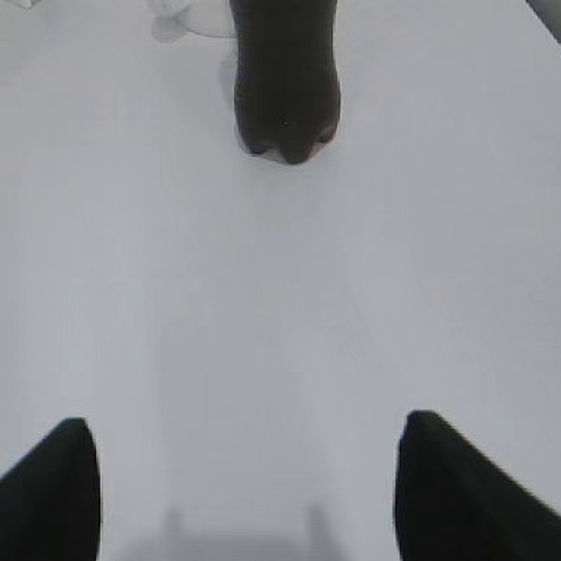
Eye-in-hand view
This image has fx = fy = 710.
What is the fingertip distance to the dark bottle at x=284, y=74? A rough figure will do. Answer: Around 11 inches, I'd say.
